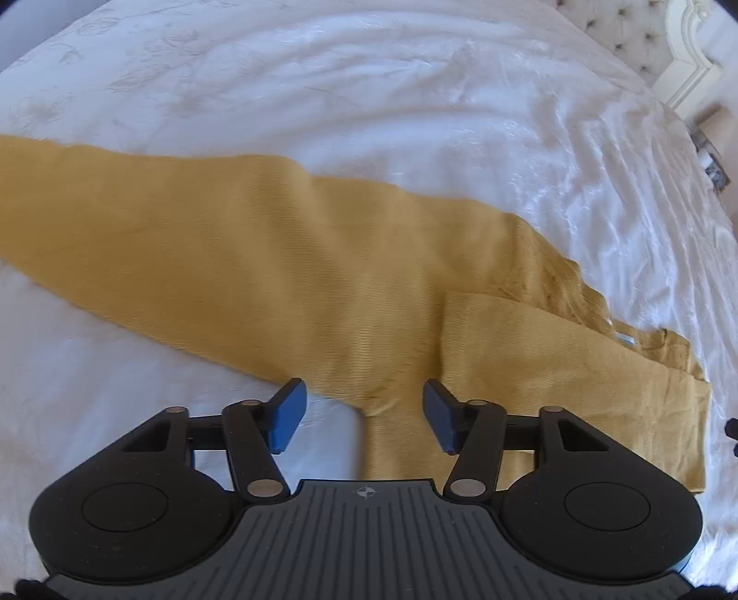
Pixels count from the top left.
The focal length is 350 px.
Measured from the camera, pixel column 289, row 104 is 0.241 metres away.
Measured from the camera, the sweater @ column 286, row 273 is 0.184 metres away.
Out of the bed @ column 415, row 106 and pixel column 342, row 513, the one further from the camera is the bed @ column 415, row 106.
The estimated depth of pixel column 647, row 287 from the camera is 0.286 metres.
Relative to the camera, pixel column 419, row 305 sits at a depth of 0.199 metres.
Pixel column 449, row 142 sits 0.267 metres from the camera.
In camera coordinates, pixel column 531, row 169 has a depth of 0.294 metres.
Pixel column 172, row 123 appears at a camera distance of 0.205 metres.
